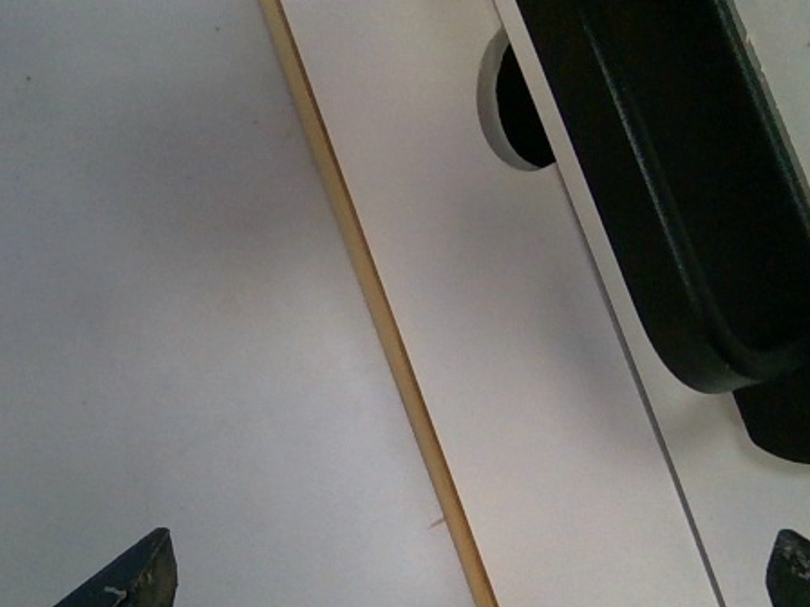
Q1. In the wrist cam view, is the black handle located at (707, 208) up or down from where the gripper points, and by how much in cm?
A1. up: 3.0

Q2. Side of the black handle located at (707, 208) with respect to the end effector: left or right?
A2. right

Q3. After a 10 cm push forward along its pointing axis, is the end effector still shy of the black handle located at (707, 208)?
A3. No.

